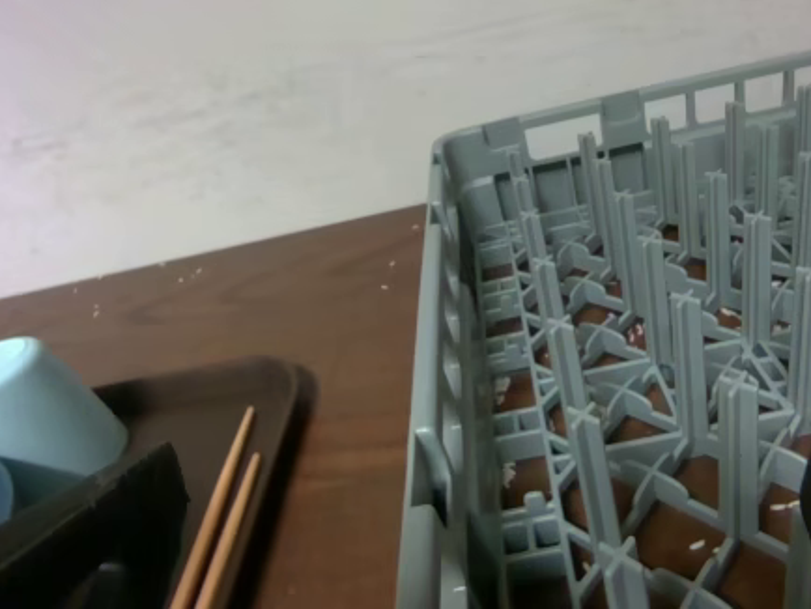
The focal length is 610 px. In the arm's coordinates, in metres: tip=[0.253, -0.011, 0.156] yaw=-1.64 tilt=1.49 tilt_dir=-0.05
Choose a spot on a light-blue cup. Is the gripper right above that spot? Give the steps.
Light-blue cup: pixel (12, 402)
Going straight down, the gripper lands: below the picture
Gap right in the picture ≈ -0.286 m
Gap up in the picture ≈ 0.179 m
Picture right, in the arm's axes = (cos(yaw), sin(yaw)) = (cos(-1.64), sin(-1.64)) = (-0.069, -0.998)
Picture up, in the arm's axes = (-sin(yaw), cos(yaw)) = (0.998, -0.069)
Move = gap right · picture right + gap up · picture up = -0.286 · (-0.069, -0.998) + 0.179 · (0.998, -0.069) = (0.198, 0.273) m
Goal = tip + move = (0.253, -0.011) + (0.198, 0.273) = (0.451, 0.262) m
Distance to move = √(0.198² + 0.273²) = 0.337 m
Lined up (within 0.02 m)? 0.337 ≥ 0.02, so no
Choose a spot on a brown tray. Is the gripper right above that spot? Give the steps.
Brown tray: pixel (184, 406)
Going straight down, the gripper lands: below the picture
Gap right in the picture ≈ -0.251 m
Gap up in the picture ≈ 0.241 m
Picture right, in the arm's axes = (cos(yaw), sin(yaw)) = (cos(-1.64), sin(-1.64)) = (-0.069, -0.998)
Picture up, in the arm's axes = (-sin(yaw), cos(yaw)) = (0.998, -0.069)
Move = gap right · picture right + gap up · picture up = -0.251 · (-0.069, -0.998) + 0.241 · (0.998, -0.069) = (0.258, 0.234) m
Goal = tip + move = (0.253, -0.011) + (0.258, 0.234) = (0.511, 0.223) m
Distance to move = √(0.258² + 0.234²) = 0.348 m
Lined up (within 0.02 m)? 0.348 ≥ 0.02, so no
